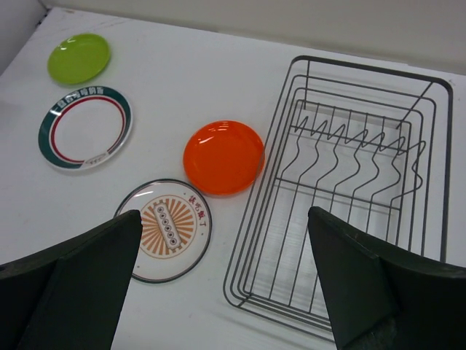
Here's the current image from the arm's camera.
Which side of the frame, right or left, holds the dish rack seen at (358, 141)? right
Panning which way, left or right, would be sensible if you want the lime-green plate seen at (81, 56) centred in the shot? left
Turn this picture through a full turn: is the lime-green plate seen at (81, 56) then on the right or left of it? left
